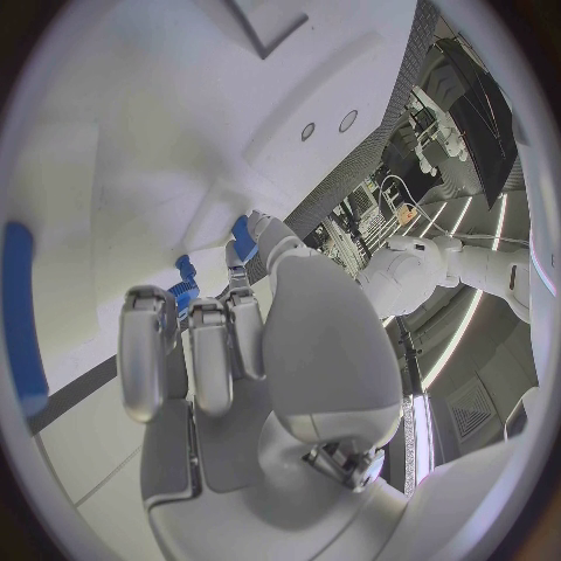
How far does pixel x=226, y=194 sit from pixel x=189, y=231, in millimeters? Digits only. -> 35
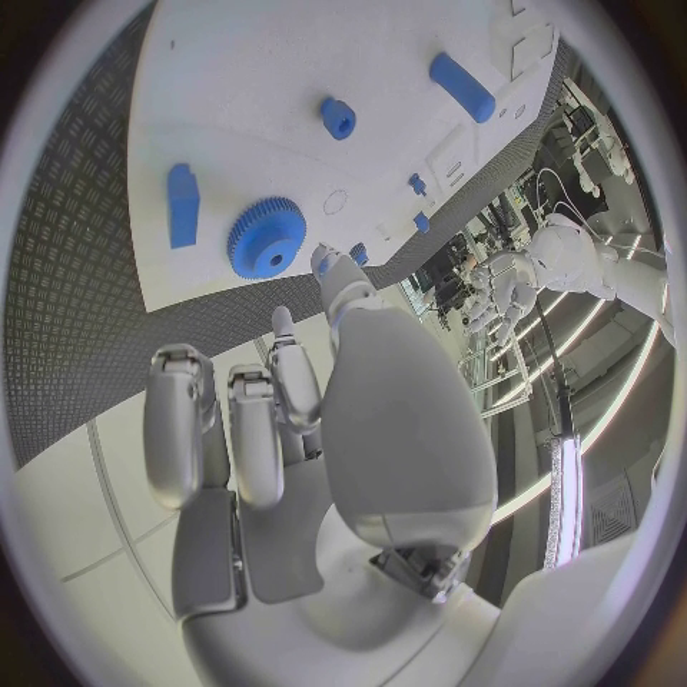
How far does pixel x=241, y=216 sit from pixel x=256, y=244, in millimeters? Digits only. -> 18
